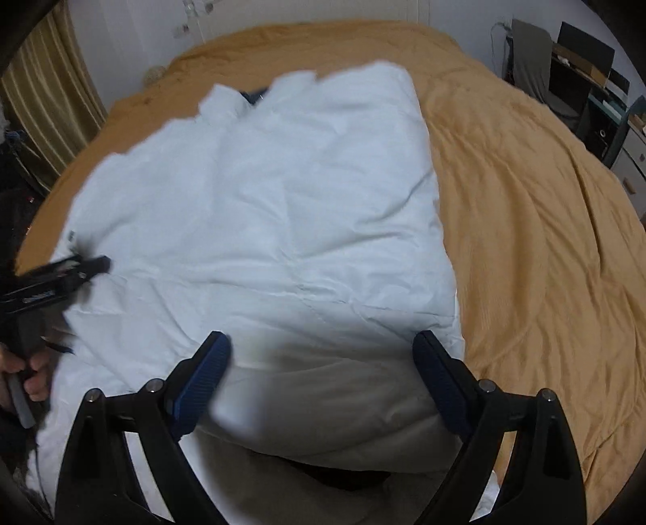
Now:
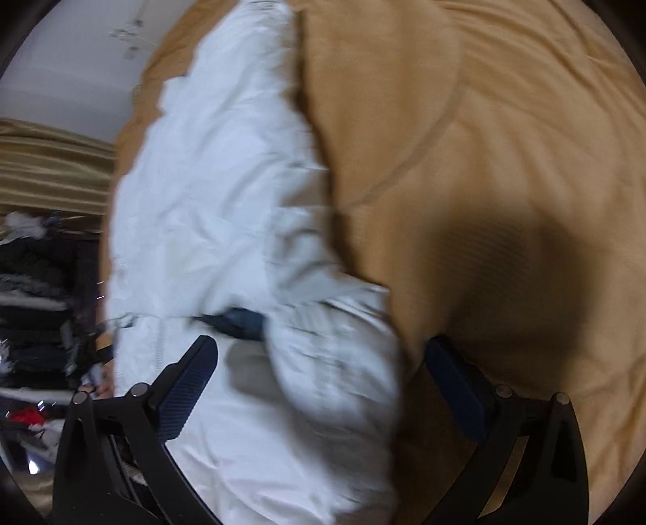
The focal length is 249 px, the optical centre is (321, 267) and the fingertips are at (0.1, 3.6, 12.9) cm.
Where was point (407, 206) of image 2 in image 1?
[510, 381]
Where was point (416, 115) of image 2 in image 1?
[523, 317]
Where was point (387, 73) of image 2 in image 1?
[505, 264]
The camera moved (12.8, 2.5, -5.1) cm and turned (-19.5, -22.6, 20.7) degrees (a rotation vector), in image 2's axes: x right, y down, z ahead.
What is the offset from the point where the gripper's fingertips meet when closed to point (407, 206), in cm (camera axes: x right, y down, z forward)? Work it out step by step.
Same point in image 1: (510, 381)
Lens distortion: too large to triangulate
Depth ≈ 11.3 cm
Right of the camera ≈ 4.1 cm
Down from the camera ≈ -2.9 cm
Offset = (right, down, depth) - fingertips = (4.1, -2.9, 11.3) - (0.1, 3.6, 12.9) = (4.0, -6.5, -1.6) cm
Between the fingers? no
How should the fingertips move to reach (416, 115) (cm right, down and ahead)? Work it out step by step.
Same point in image 1: (523, 317)
Lens distortion: too large to triangulate
Depth ≈ 11.0 cm
Right of the camera ≈ 5.1 cm
Down from the camera ≈ -8.3 cm
Offset = (right, down, depth) - fingertips = (5.1, -8.3, 11.0) - (0.1, 3.6, 12.9) = (5.0, -11.9, -1.9) cm
Between the fingers? no
